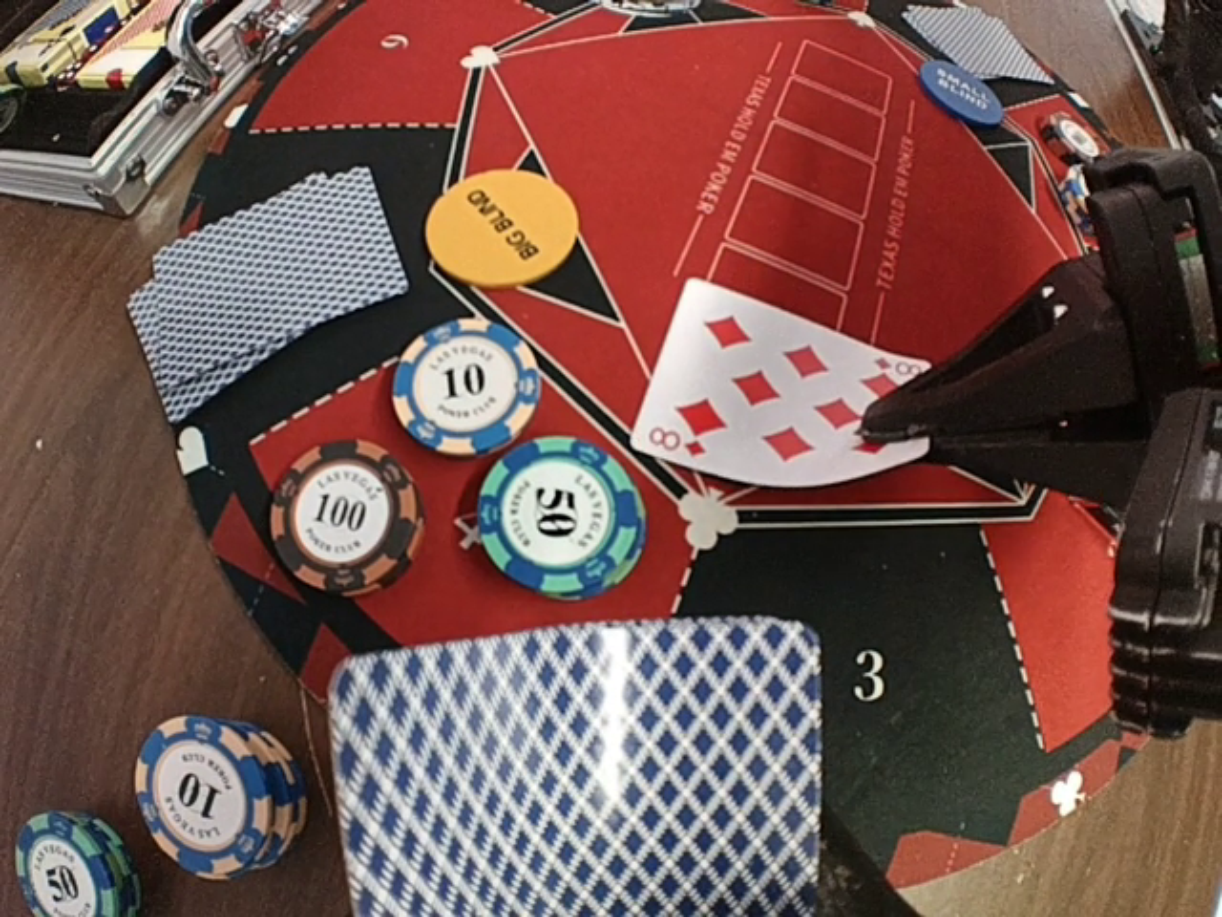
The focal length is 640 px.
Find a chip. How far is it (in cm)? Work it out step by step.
Location: (468, 386)
Endpoints: (394, 387), (539, 387)
Apparent span = 539 − 394 = 145 px
Physical span ≈ 3.9 cm
Depth = focal length × physical span ÷ apparent span = 640 × 3.9 ÷ 145 = 17.2 cm
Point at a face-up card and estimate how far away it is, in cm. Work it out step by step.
Location: (760, 392)
Endpoints: (659, 361), (921, 455)
Apparent span = √((921 − 659)² + (455 − 361)²) = 278 px
Physical span ≈ 7.9 cm
Depth = focal length × physical span ÷ apparent span = 640 × 7.9 ÷ 278 = 18.2 cm
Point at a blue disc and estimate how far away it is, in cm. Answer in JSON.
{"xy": [951, 86], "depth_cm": 25.1}
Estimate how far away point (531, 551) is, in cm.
15.4
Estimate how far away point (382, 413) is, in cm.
17.1
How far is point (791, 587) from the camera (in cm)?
16.9
